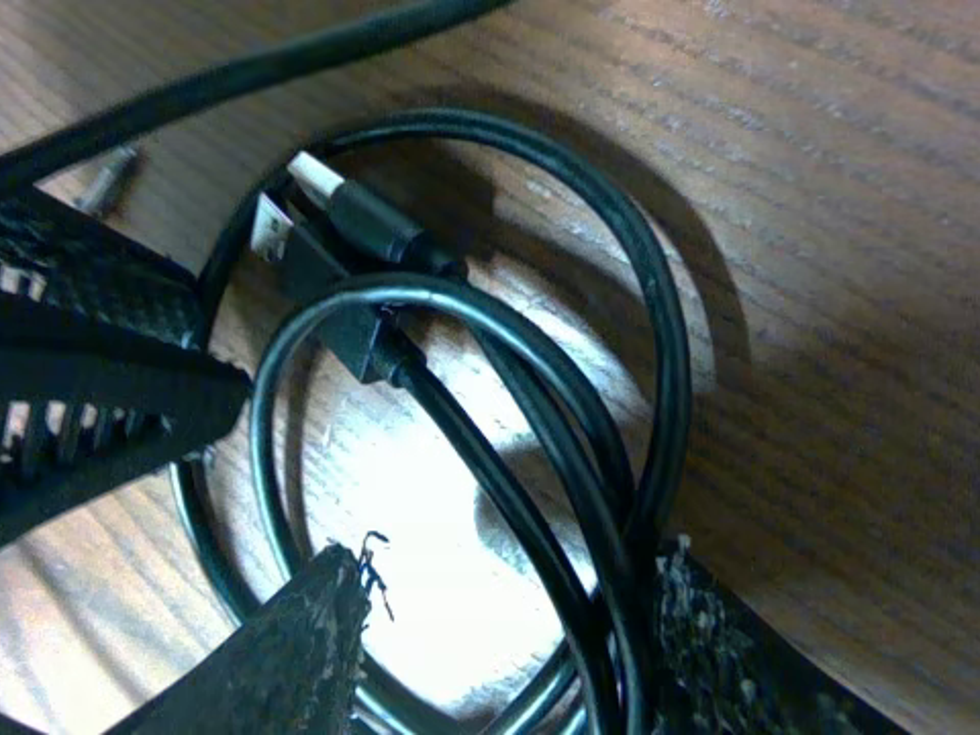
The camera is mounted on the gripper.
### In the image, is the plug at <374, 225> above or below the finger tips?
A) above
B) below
A)

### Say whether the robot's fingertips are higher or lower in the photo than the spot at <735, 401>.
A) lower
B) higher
A)

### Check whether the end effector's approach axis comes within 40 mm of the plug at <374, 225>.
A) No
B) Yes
A)

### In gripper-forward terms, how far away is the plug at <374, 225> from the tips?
27 mm

